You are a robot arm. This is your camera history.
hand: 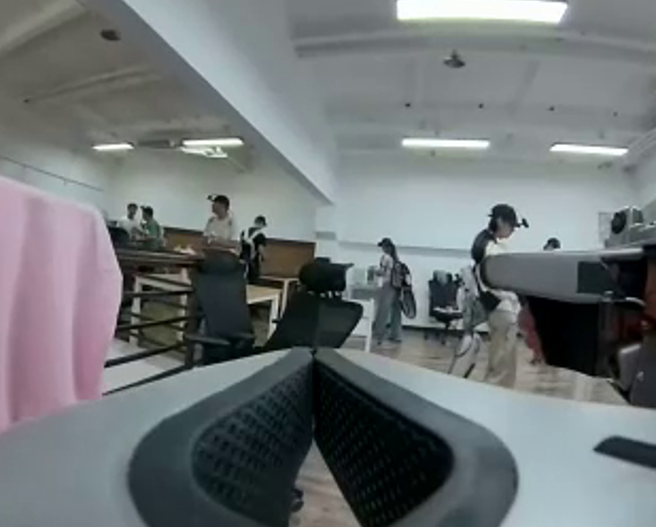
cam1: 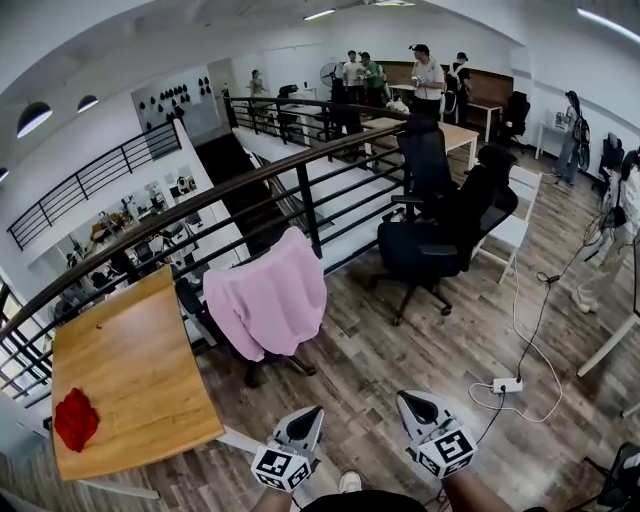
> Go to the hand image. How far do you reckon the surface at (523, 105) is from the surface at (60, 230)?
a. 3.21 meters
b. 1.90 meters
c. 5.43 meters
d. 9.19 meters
c
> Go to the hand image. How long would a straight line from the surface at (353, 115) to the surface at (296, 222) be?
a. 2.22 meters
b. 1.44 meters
a
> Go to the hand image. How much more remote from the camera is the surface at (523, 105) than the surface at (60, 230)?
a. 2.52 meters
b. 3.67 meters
b
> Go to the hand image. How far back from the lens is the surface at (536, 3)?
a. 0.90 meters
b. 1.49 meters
b
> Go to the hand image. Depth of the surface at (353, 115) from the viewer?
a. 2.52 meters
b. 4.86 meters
b
